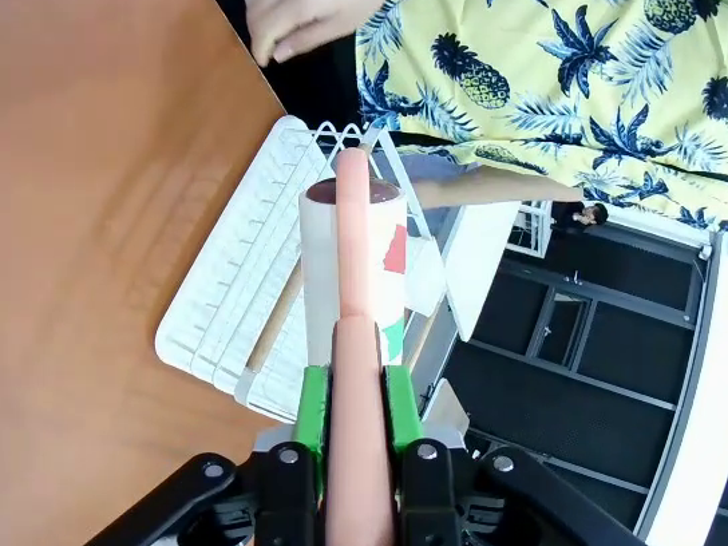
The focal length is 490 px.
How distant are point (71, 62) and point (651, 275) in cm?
561.2

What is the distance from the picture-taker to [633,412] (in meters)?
4.250

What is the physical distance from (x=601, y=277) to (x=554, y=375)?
4.026ft

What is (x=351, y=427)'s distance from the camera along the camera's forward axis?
11.9cm

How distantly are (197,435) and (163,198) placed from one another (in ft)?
0.993

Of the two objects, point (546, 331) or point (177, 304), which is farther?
point (546, 331)

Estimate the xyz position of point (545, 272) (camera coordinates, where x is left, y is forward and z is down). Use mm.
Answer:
(-2062, 5264, -3)

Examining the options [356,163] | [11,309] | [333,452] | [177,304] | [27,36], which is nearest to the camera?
[333,452]

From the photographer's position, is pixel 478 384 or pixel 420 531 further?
pixel 478 384

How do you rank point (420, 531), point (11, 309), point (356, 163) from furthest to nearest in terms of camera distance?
1. point (11, 309)
2. point (356, 163)
3. point (420, 531)

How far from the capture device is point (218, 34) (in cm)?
41.4

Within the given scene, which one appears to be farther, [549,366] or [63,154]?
[549,366]

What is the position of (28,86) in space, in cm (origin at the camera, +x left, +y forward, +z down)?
(24.0, 27.1, -13.3)

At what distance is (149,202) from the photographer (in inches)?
16.05

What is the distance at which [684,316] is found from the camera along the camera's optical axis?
4407mm

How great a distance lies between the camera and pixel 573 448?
14.243 ft

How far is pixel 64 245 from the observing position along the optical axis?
34.0 centimetres

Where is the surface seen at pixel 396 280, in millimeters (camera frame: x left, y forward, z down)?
(-12, 184, 3)

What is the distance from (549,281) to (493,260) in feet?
13.030

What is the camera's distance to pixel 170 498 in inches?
3.52

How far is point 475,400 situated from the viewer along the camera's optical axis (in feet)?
16.223

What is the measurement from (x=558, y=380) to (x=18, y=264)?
5.081m

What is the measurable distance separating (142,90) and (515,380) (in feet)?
16.481
